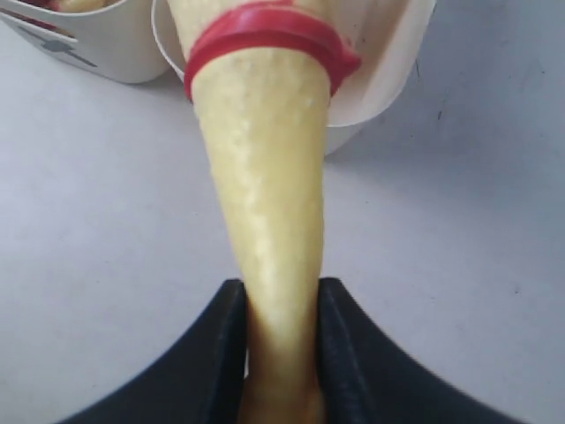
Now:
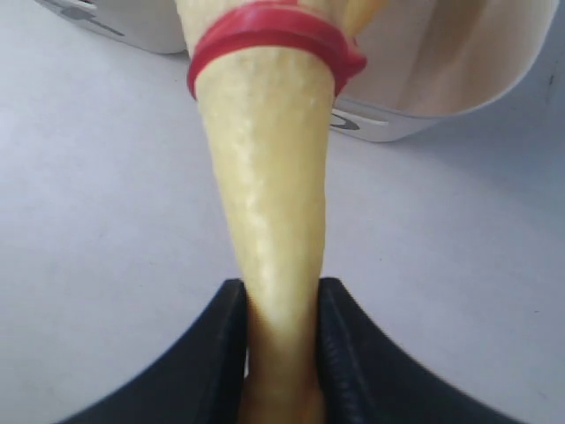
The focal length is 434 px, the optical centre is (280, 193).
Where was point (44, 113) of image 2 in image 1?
[20, 133]
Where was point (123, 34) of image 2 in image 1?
[96, 66]
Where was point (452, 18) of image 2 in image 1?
[367, 61]
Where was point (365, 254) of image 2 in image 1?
hidden
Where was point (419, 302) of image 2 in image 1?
hidden
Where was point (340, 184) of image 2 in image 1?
hidden
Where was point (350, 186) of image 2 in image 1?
hidden
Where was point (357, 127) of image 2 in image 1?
hidden
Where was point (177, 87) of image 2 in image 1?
[141, 111]
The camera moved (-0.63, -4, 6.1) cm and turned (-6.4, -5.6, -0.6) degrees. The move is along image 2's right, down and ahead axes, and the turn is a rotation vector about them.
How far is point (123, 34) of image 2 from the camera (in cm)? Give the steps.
In image 1: (96, 66)
Lens distortion: small
Without the rotation = (96, 66) rotated by (6.4, 5.6, 0.6) degrees = (140, 15)
Parallax in y = 15 - 34 = -19 px
Pixels from centre = 15 - 193 = -178 px
Depth = (focal length * move down - pixels from centre * move ahead) / parallax = (434 * (-4) - (-178) * 6.1) / (-19) = (-1736 - (-1085.8)) / (-19) = -650.2 / (-19) = 34.2 cm
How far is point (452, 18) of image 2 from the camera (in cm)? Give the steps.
In image 1: (367, 61)
Lens distortion: small
Without the rotation = (367, 61) rotated by (6.4, 5.6, 0.6) degrees = (419, 3)
Parallax in x = 419 - 452 = -33 px
Pixels from centre = 419 - 280 = 139 px
Depth = (focal length * move right - pixels from centre * move ahead) / parallax = (434 * (-0.63) - 139 * 6.1) / (-33) = (-273.42 - 847.9) / (-33) = -1121.32 / (-33) = 34.0 cm
